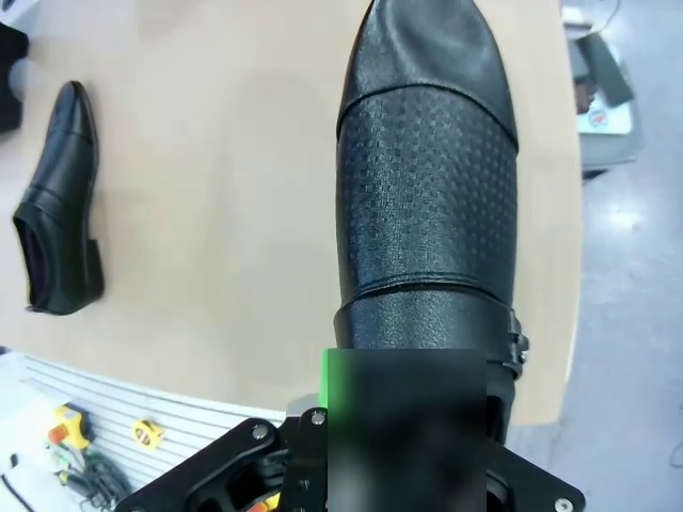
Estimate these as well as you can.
Is the spot at (188, 117) farther from the camera than the spot at (424, 112), or is it the other way around?
Answer: the spot at (188, 117)
Checking: how far is the spot at (442, 216) from my camera right now? Write numbers in words.
Answer: eleven centimetres
Depth of the spot at (155, 416) from the viewer? Write numbers in words.
Answer: sixty-one centimetres
Assess if the spot at (221, 285) is at a larger distance from the camera than the spot at (435, 111). (Y/N)
Answer: Y
From where this photo was taken, how far away is the spot at (50, 280)? Write numbers in words.
Answer: thirty-two centimetres
Give the 3D distance separating the spot at (442, 216) and the spot at (155, 416). Write numbers in words.
Answer: sixty-eight centimetres
Distance between the spot at (221, 285) and the spot at (188, 117) please
Write numbers in words.
Answer: seventeen centimetres
What's the distance between the spot at (50, 280) and the spot at (424, 112)? Write numbers in words.
Answer: thirty-nine centimetres
